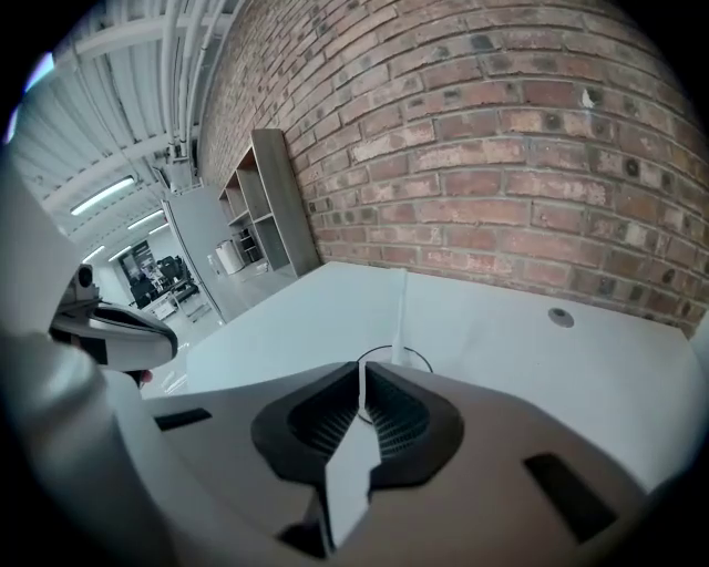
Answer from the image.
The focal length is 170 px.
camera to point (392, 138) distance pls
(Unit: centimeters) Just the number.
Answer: 30.8
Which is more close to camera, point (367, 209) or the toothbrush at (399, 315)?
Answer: toothbrush at (399, 315)
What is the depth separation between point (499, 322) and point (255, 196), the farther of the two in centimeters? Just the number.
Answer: 41.1
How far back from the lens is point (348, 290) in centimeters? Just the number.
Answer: 46.4
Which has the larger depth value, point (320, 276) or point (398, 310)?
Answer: point (320, 276)
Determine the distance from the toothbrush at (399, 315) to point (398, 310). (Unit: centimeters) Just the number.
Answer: 1.3
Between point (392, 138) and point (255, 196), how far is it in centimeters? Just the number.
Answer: 67.2
